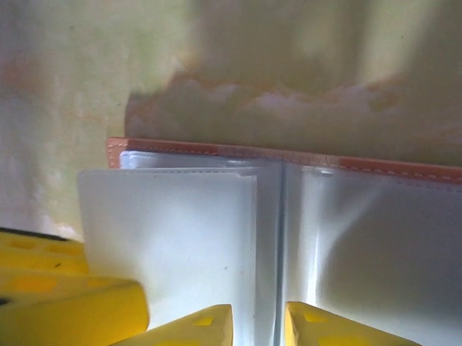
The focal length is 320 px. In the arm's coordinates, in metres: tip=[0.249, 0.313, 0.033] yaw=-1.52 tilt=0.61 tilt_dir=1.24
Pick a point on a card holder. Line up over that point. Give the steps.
Card holder: pixel (393, 246)
Where the gripper would land: (281, 297)
Gap right in the picture ≈ 0.032 m
Gap up in the picture ≈ 0.022 m
Picture right, in the arm's axes = (cos(yaw), sin(yaw)) = (cos(-1.52), sin(-1.52)) = (0.051, -0.999)
Picture up, in the arm's axes = (-sin(yaw), cos(yaw)) = (0.999, 0.051)
Move = gap right * picture right + gap up * picture up = 0.032 * (0.051, -0.999) + 0.022 * (0.999, 0.051) = (0.024, -0.031) m
Target = tip + move = (0.249, 0.313) + (0.024, -0.031) = (0.273, 0.282) m
Distance to move = sqrt(0.024^2 + (-0.031)^2) = 0.039 m
Lined up before the move (within 0.02 m)? 0.039 >= 0.02, so no
